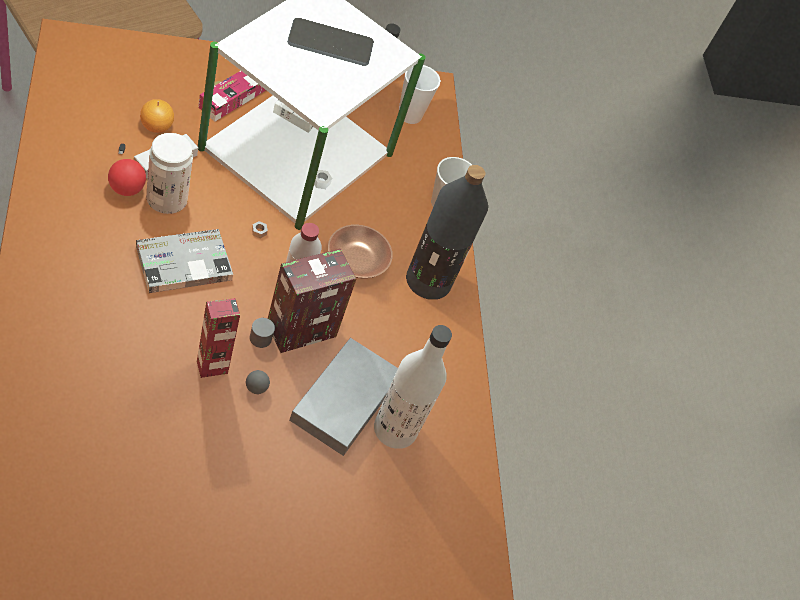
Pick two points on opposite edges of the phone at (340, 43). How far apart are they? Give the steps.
Real size ≈ 14.7 cm
Edge pixels: (290, 30), (371, 52)
Size in pixels = √((371 - 290)² + (52 - 30)²) = 84 px
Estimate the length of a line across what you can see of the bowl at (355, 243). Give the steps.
Real size ≈ 11.6 cm
Edge pixels: (339, 228), (384, 270)
Size in pixels = √((384 - 339)² + (270 - 228)²) = 62 px
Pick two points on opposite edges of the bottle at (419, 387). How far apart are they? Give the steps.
Real size ≈ 7.2 cm
Edge pixels: (395, 375), (437, 396)
Size in pixels = √((437 - 395)² + (396 - 375)²) = 47 px
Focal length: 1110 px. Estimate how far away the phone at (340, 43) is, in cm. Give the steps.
Distance = focal length × real size / size in pixels = 1110 × 14.7 / 84 = 194.2 cm
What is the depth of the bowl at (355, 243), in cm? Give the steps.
Distance = focal length × real size / size in pixels = 1110 × 11.6 / 62 = 207.7 cm
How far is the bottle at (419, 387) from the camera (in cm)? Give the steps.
Distance = focal length × real size / size in pixels = 1110 × 7.2 / 47 = 170.0 cm
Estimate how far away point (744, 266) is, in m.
3.592
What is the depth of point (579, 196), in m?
3.597
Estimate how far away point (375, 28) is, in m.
2.025
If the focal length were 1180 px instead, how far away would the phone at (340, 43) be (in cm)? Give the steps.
Distance = focal length × real size / size in pixels = 1180 × 14.7 / 84 = 206.5 cm
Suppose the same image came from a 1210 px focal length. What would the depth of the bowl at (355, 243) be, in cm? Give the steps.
Distance = focal length × real size / size in pixels = 1210 × 11.6 / 62 = 226.4 cm
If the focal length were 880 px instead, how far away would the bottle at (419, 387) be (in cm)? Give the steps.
Distance = focal length × real size / size in pixels = 880 × 7.2 / 47 = 134.8 cm
